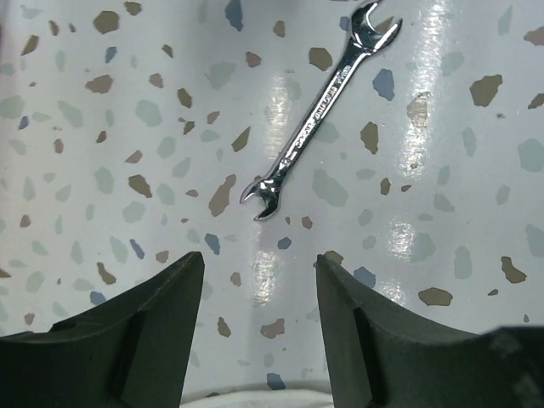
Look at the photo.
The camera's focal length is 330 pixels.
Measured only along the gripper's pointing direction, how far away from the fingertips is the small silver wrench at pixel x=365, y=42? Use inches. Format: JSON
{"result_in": 4.8}
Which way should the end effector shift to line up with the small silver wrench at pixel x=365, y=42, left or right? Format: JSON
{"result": "right"}
